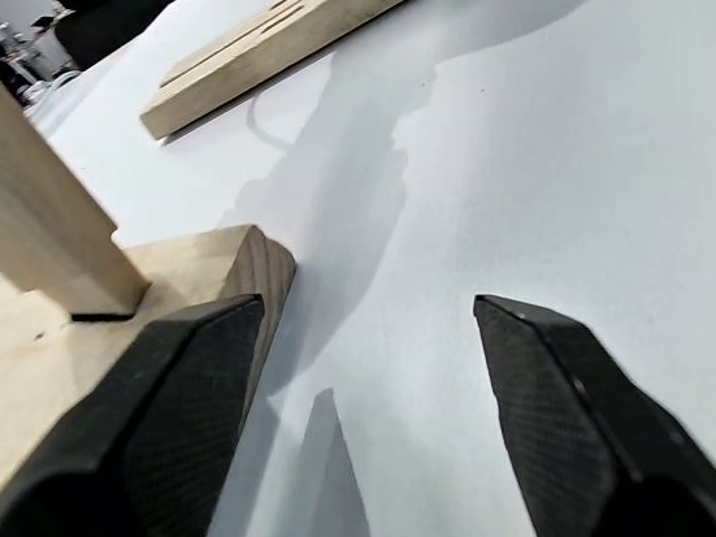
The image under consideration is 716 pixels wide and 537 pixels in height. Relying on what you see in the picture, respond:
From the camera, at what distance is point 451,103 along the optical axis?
15.9 centimetres

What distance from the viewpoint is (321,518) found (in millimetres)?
89

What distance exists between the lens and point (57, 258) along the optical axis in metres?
0.108

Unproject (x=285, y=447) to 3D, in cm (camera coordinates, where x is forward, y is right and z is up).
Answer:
(10.4, -1.9, -4.8)

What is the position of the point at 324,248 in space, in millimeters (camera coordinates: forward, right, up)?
(145, -12, 7)

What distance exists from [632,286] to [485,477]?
5.4cm

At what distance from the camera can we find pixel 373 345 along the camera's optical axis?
0.111m

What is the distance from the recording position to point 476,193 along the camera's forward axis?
0.416ft

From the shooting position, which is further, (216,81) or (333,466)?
(216,81)

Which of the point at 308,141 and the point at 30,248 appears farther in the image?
the point at 308,141

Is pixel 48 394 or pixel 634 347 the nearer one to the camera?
pixel 634 347

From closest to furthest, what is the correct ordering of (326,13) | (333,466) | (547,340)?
1. (547,340)
2. (333,466)
3. (326,13)

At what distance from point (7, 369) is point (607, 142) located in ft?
0.656

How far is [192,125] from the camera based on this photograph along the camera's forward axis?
0.283 meters

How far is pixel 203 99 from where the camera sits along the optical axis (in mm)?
261

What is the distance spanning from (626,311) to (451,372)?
0.135ft

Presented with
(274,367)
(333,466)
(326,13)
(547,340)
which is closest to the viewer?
(547,340)

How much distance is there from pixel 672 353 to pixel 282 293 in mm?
108

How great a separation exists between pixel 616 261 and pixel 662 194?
0.074 ft

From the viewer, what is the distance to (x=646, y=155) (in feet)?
0.351

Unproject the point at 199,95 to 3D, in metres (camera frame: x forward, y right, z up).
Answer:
(0.259, -0.102, 0.111)

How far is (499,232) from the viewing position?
0.375 ft

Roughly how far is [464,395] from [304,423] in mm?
44
